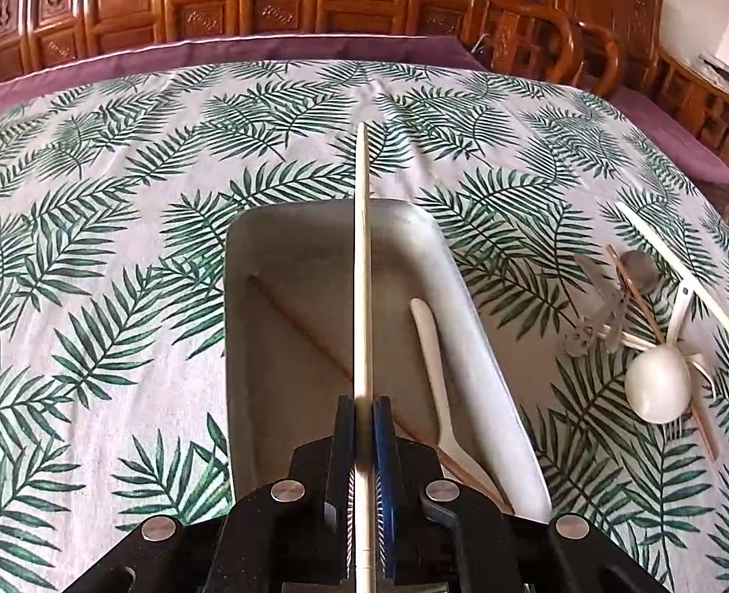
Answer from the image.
the white spoon near (660, 384) distance from viewpoint: 23 centimeters.
point-to-point distance pixel (226, 133)–pixel (343, 142): 12 centimeters.
pixel (478, 394) distance from lens: 20 centimeters.
pixel (646, 347) ↔ the cream utensil near (436, 360) distance: 17 centimeters.
palm-leaf cloth position in the image: (60, 286)
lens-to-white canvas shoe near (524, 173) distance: Not found.
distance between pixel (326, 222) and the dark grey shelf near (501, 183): Not in frame.
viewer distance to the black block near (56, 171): Black block not visible.
